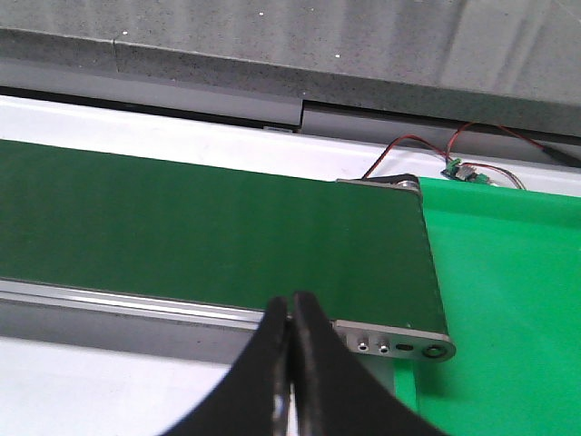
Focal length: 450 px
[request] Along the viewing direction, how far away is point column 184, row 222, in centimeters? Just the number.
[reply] 35.0
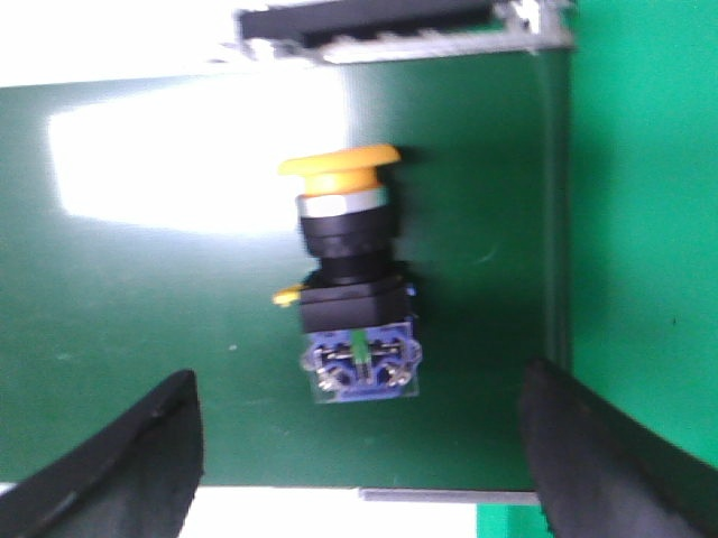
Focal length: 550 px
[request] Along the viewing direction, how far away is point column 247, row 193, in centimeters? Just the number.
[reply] 19.1
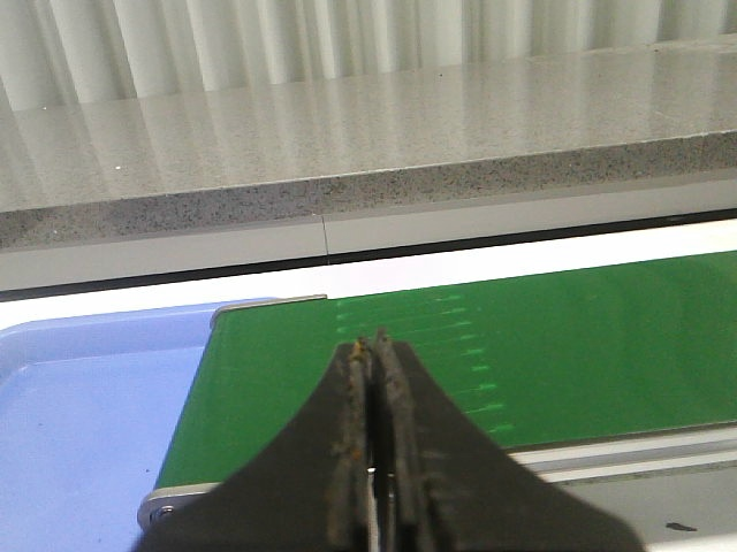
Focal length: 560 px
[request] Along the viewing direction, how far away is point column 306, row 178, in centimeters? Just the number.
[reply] 54.1
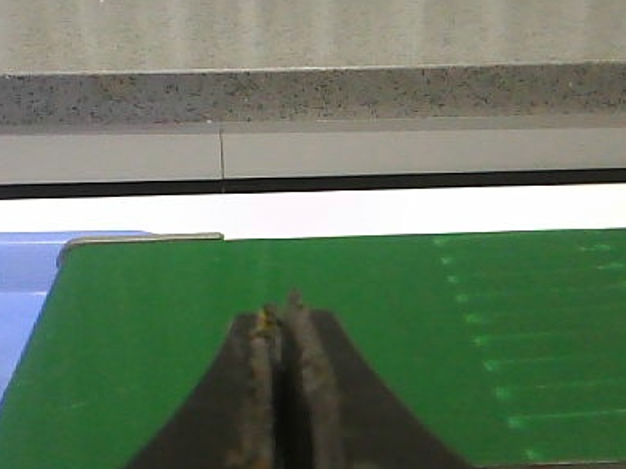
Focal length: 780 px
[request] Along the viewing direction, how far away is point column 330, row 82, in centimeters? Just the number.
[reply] 54.1
